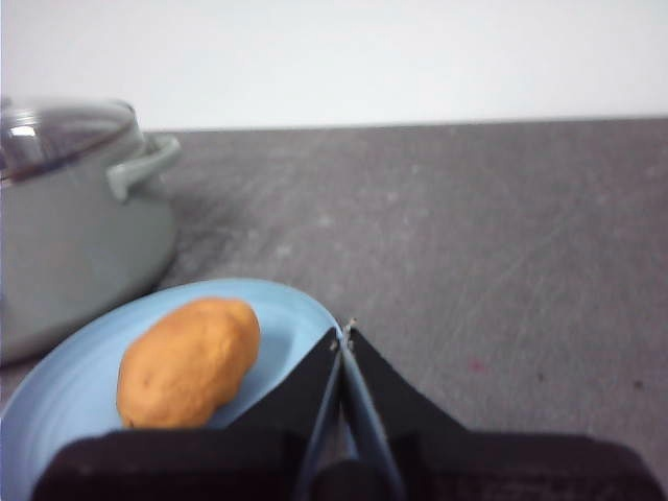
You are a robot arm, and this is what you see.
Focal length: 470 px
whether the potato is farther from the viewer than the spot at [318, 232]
nope

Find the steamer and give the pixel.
[73, 223]

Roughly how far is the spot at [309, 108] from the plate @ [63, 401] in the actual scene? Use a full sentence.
A string stretched from the spot at [309, 108] to the plate @ [63, 401] would measure 60.4 centimeters.

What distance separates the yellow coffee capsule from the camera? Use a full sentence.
I don't see a yellow coffee capsule.

